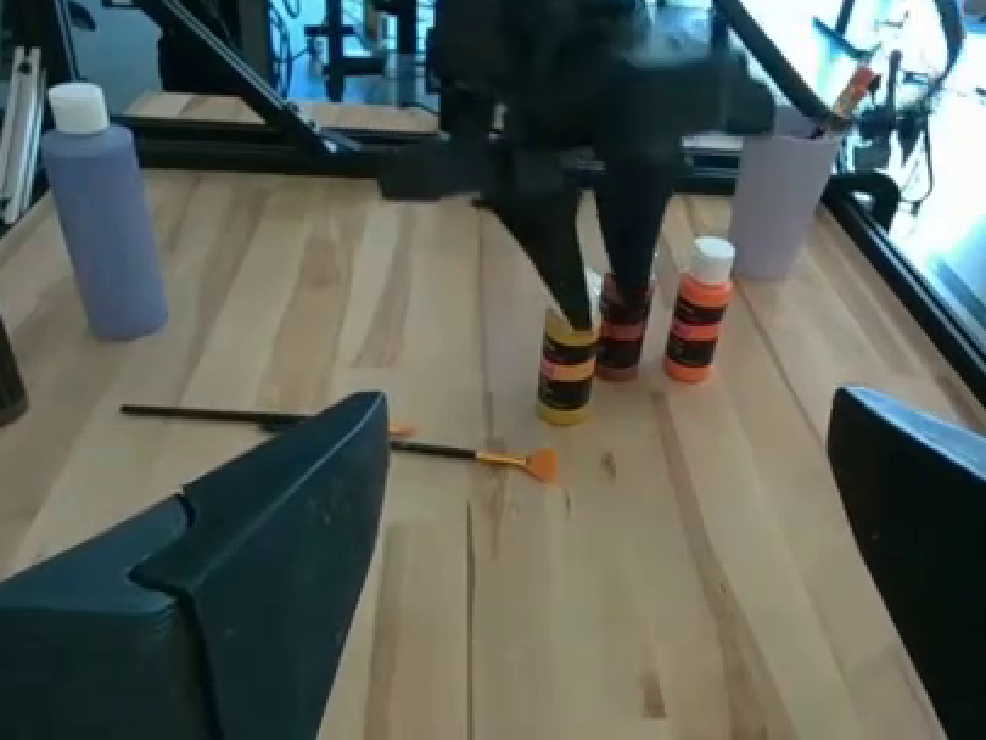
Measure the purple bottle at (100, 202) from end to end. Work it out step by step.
Real span ≈ 16.6 cm
Endpoints: (74, 84), (130, 338)
Apparent span = √((130 - 74)² + (338 - 84)²) = 260 px
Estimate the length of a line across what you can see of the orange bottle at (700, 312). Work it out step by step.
Real span ≈ 10.3 cm
Endpoints: (685, 382), (717, 236)
Apparent span = √((717 - 685)² + (382 - 236)²) = 149 px
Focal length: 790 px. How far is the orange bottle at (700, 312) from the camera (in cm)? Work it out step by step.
Distance from the camera = focal length · real span / apparent span = 790 · 10.3 / 149 = 54.6 cm
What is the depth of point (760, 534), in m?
0.44
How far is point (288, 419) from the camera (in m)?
0.48
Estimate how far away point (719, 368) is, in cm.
56.1
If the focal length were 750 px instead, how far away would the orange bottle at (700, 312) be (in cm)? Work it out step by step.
Distance from the camera = focal length · real span / apparent span = 750 · 10.3 / 149 = 51.8 cm
